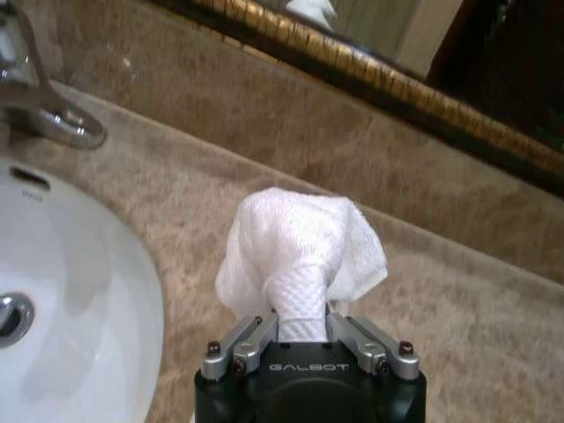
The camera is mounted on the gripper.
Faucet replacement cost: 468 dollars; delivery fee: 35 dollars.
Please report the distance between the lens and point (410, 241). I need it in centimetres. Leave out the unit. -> 48.4
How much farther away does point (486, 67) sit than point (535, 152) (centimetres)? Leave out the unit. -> 95.6
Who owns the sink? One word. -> Unknown
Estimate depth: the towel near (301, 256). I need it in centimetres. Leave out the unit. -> 17.9
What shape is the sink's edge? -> The visible edge of the sink is curved and rounded.
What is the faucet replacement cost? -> 468 dollars
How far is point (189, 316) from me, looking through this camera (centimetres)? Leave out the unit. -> 29.9
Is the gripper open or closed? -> The gripper is closed on a white cloth.
